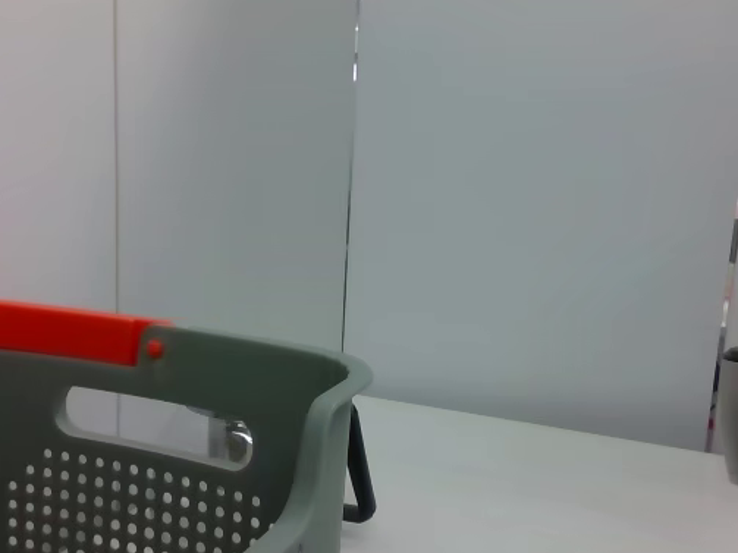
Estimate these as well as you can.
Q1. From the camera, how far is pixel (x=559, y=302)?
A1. approx. 927 mm

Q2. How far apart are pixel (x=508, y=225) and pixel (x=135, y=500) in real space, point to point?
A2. approx. 585 mm

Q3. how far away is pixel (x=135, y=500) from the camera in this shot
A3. approx. 431 mm

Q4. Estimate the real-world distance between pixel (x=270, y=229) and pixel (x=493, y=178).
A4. approx. 247 mm

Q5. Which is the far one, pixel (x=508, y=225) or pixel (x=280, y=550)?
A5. pixel (x=508, y=225)

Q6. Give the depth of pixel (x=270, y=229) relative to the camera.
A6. approx. 832 mm

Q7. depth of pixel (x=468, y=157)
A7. approx. 934 mm

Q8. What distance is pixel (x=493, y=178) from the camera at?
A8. approx. 930 mm

